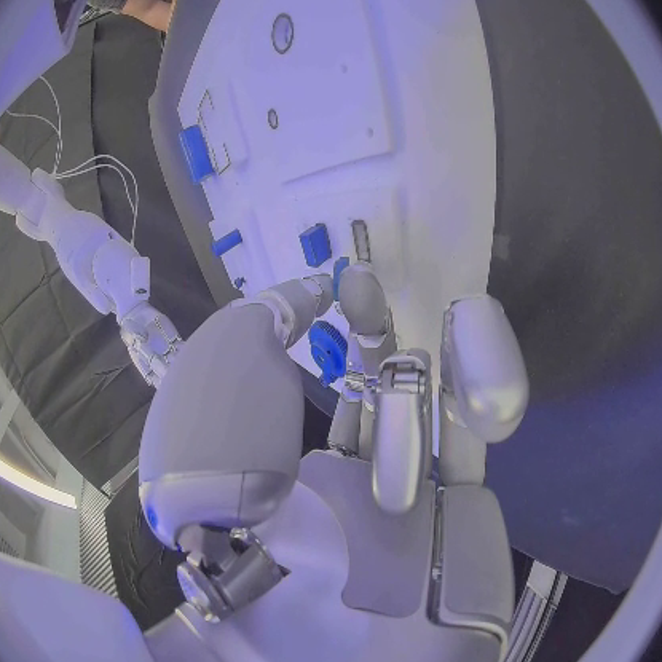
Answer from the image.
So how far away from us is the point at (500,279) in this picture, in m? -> 0.096m
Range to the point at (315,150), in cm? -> 12.1cm
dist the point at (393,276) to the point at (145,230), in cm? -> 115.1cm
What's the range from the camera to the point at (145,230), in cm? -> 75.2cm
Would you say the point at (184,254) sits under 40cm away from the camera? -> No
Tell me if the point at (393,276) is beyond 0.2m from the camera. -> No
